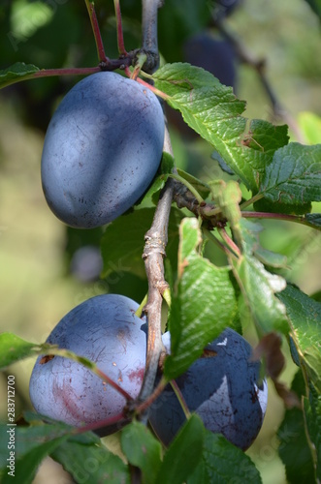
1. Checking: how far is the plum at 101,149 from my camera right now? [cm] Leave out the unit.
27.9
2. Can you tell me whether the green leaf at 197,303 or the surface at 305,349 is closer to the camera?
green leaf at 197,303
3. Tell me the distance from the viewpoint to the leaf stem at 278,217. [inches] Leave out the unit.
11.3
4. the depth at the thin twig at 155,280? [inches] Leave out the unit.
10.5
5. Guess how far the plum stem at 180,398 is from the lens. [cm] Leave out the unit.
25.4
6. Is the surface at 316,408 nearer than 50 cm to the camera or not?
yes
